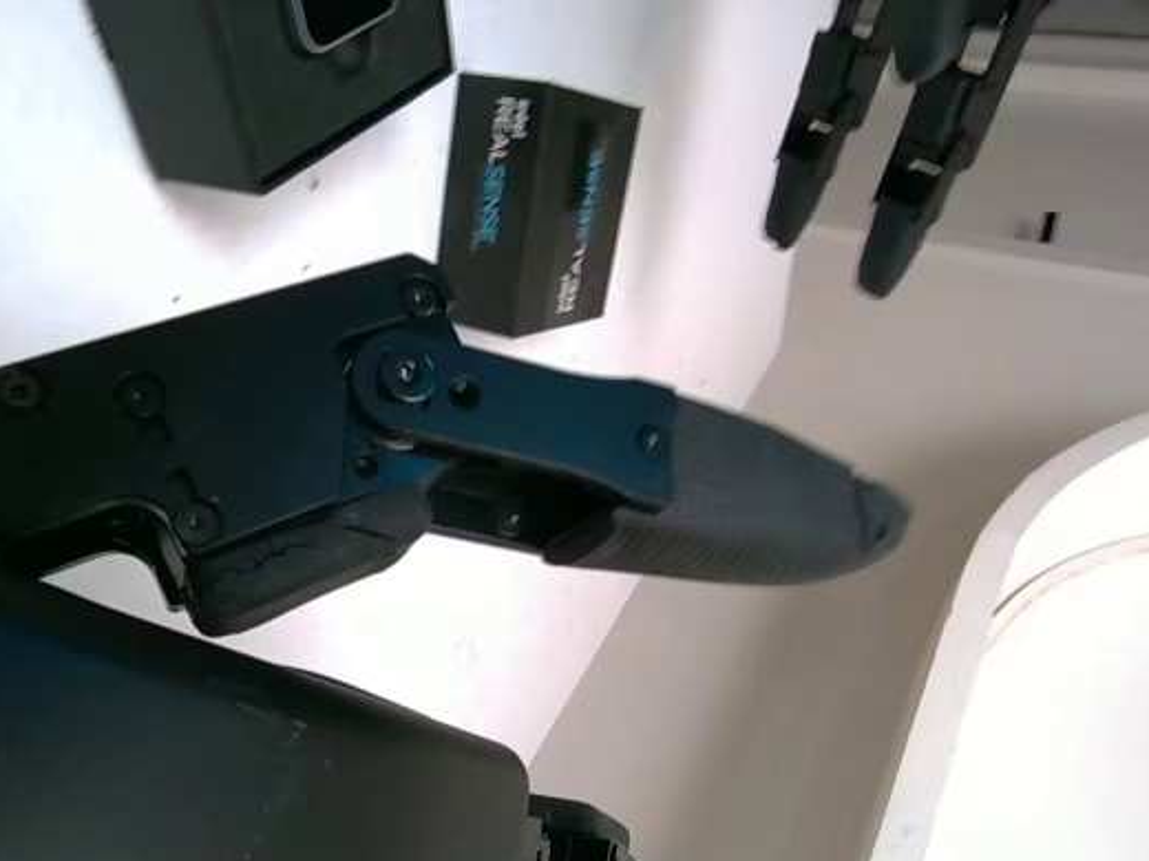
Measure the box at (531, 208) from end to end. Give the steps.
Actual size ~ 8.9 cm
Opposite edges: (510, 335), (552, 85)
Size in pixels = sqrt((552 - 510)**2 + (335 - 85)**2) = 254 px
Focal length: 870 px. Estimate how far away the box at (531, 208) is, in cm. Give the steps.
Depth = focal length * actual size / size in pixels = 870 * 8.9 / 254 = 30.5 cm
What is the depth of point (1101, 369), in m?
1.15
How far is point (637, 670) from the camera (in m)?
1.01
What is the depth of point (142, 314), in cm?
23.6
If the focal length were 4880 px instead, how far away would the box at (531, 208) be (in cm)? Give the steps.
Depth = focal length * actual size / size in pixels = 4880 * 8.9 / 254 = 171.0 cm
